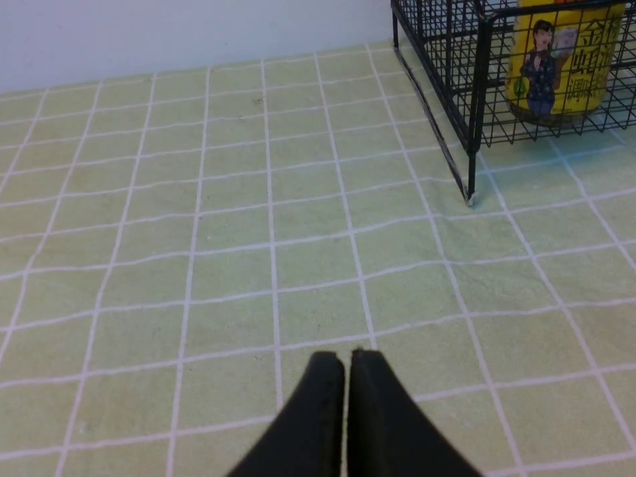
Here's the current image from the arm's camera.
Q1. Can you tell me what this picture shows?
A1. A pale tiled surface with white lines, a black wire basket holding a yellow container at the top right, and a dark gripper at the bottom edge.

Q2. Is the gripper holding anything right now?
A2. No, nothing visible

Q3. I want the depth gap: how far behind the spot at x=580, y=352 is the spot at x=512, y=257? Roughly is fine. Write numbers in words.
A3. five centimetres

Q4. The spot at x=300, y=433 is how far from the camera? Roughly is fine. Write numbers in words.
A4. eight centimetres

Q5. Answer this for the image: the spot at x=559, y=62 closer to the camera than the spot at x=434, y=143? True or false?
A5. true

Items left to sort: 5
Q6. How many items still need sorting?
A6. There are 5 items left to sort.

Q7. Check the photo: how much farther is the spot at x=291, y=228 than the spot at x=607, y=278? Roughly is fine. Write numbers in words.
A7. six centimetres

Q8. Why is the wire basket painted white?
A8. It's actually black

